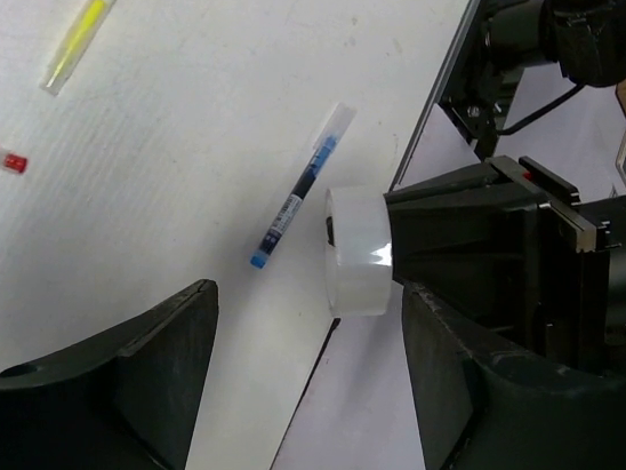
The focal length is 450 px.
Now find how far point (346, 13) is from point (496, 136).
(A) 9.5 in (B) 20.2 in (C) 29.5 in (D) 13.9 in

A

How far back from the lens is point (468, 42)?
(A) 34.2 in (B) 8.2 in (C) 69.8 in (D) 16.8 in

D

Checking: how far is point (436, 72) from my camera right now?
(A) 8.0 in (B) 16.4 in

B

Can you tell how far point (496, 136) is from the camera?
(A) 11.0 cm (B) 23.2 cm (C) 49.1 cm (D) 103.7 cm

C

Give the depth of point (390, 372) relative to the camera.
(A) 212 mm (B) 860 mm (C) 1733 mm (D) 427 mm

D

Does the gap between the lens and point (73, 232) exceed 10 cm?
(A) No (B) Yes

B

